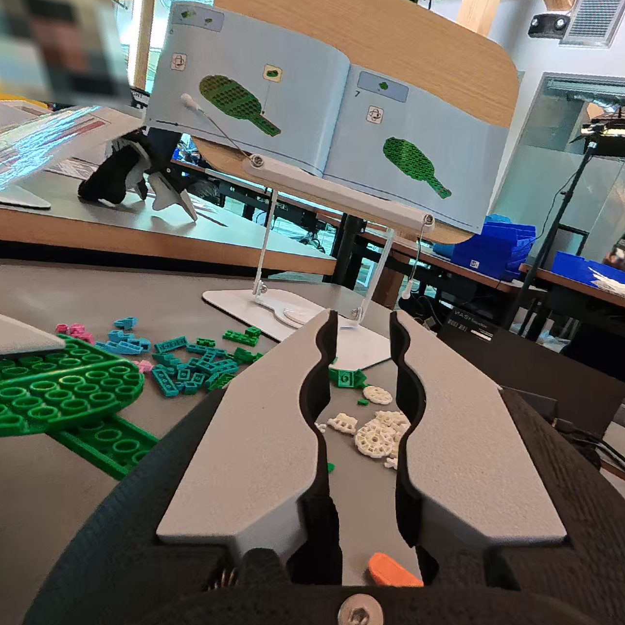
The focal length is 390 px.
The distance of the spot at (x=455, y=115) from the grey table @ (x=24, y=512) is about 0.500 m.
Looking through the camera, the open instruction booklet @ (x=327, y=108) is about 0.431 m away.
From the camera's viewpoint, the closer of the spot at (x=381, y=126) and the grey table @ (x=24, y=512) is the grey table @ (x=24, y=512).
